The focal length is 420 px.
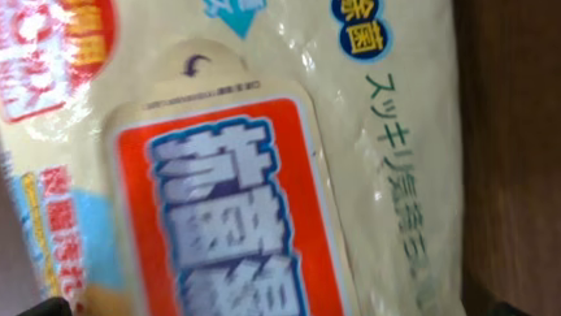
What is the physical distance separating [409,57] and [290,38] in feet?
0.096

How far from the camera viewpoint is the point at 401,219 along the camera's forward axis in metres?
0.102

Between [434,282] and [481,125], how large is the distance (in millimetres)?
52

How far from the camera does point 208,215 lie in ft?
0.314

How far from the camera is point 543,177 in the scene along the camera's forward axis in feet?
0.426

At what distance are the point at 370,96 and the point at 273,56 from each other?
25 mm

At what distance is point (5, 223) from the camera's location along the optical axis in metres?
0.135

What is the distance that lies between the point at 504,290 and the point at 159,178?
0.371 feet

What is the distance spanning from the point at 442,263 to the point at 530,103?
0.195ft

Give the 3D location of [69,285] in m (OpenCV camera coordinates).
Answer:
(-0.050, 0.030, 0.098)

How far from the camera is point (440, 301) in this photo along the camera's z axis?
106 millimetres

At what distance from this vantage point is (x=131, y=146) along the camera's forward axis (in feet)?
0.317

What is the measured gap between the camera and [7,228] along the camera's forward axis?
0.135 metres

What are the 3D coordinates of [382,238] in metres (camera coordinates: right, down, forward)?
(0.024, 0.019, 0.100)

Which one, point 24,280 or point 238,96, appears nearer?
point 238,96

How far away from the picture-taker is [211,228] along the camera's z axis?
9.5 centimetres

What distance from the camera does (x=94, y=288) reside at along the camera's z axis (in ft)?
0.317

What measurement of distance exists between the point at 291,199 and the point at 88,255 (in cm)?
4.9

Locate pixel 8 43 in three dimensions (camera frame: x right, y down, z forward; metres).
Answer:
(-0.065, -0.027, 0.100)

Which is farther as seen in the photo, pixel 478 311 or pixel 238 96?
pixel 478 311

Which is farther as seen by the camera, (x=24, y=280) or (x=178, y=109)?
(x=24, y=280)
